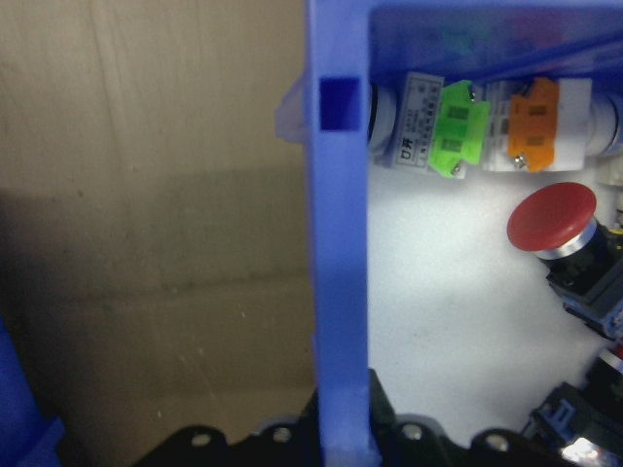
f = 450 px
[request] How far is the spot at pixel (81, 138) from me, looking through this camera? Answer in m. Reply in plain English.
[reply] From the lens, the spot at pixel (81, 138) is about 0.306 m away.
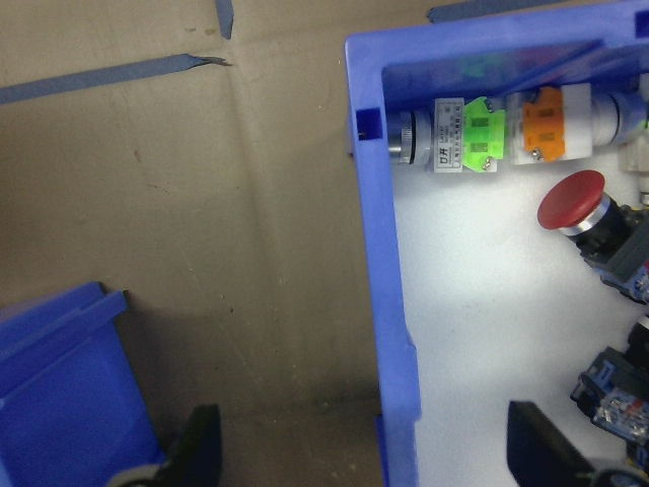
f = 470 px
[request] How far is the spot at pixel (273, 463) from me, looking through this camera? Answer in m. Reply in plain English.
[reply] From the lens, the spot at pixel (273, 463) is about 0.310 m away.
